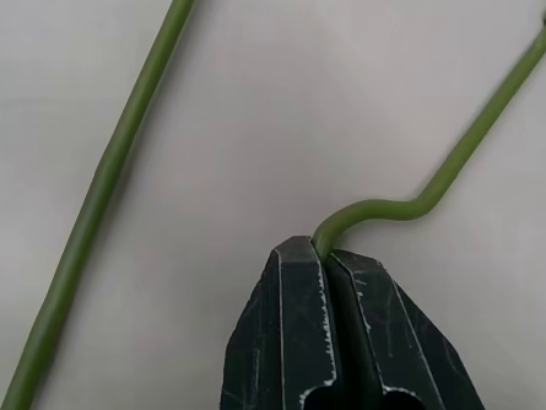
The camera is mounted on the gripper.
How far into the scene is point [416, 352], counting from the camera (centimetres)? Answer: roughly 6.2 centimetres
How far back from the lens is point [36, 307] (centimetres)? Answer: roughly 9.4 centimetres
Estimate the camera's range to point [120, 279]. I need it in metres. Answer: roughly 0.100 metres
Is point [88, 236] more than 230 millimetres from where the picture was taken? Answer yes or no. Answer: no
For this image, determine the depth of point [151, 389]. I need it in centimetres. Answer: roughly 9.6 centimetres
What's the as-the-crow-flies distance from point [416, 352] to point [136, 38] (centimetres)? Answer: roughly 9.0 centimetres
